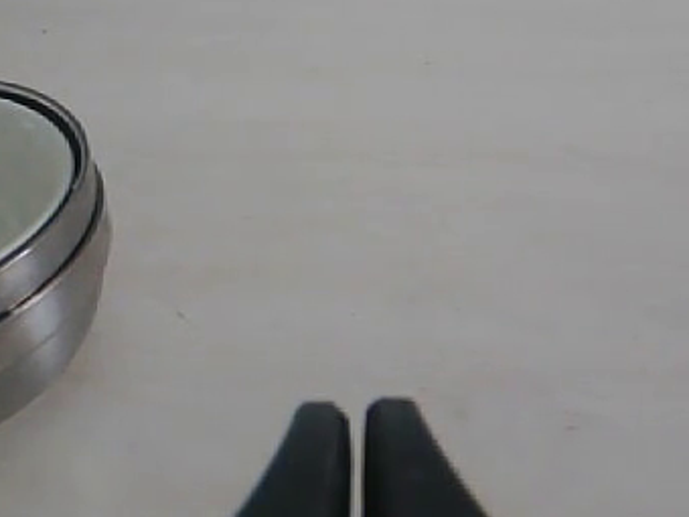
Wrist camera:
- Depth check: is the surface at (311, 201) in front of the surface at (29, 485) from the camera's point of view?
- no
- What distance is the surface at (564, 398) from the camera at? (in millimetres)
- ~350 mm
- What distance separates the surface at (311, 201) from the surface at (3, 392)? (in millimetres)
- ~170 mm
